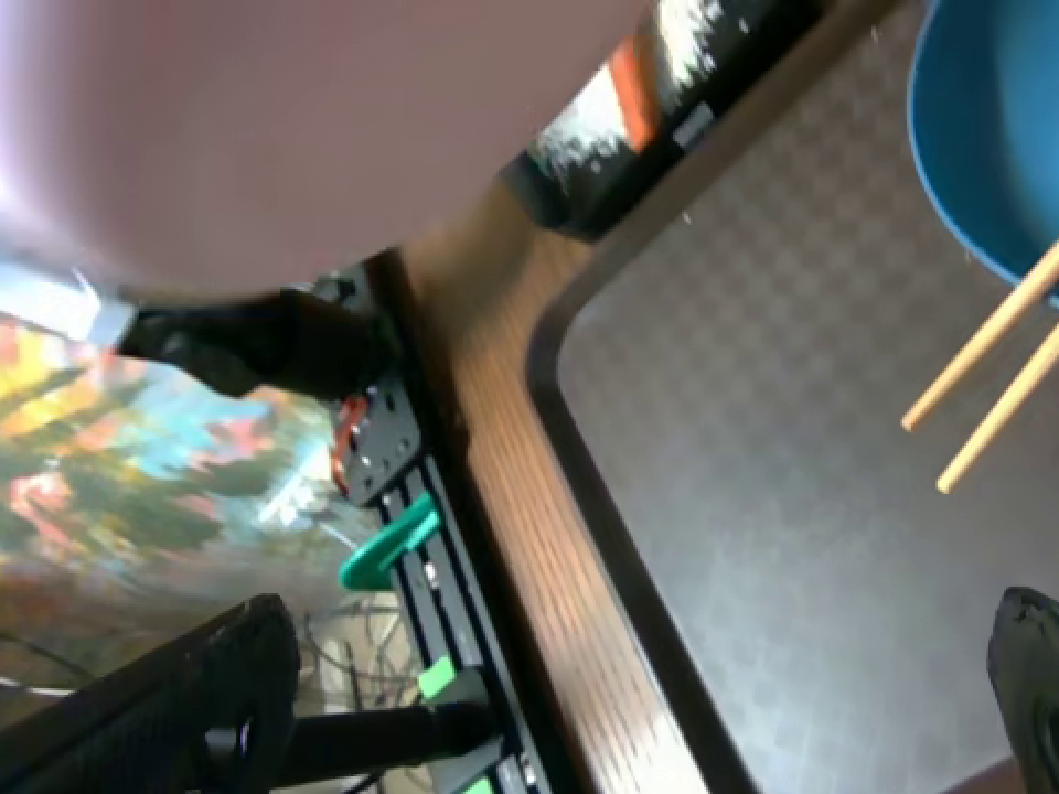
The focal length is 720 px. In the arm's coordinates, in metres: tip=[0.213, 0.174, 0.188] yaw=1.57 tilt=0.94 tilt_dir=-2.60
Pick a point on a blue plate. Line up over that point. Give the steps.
Blue plate: at (1033, 133)
Going straight down, the gripper lands at: (957, 649)
Offset right in the picture ≈ 0.054 m
Offset up in the picture ≈ 0.188 m
Picture right, in the arm's axes = (cos(yaw), sin(yaw)) = (cos(1.57), sin(1.57)) = (0.001, 1.000)
Picture up, in the arm's axes = (-sin(yaw), cos(yaw)) = (-1.000, 0.001)
Move = offset right × picture right + offset up × picture up = 0.054 × (0.001, 1.000) + 0.188 × (-1.000, 0.001) = (-0.188, 0.054) m
Goal = tip + move = (0.213, 0.174) + (-0.188, 0.054) = (0.025, 0.228) m
Distance to move = √((-0.188)² + 0.054²) = 0.196 m
Lined up before the move (within 0.02 m)? 0.196 ≥ 0.02, so no
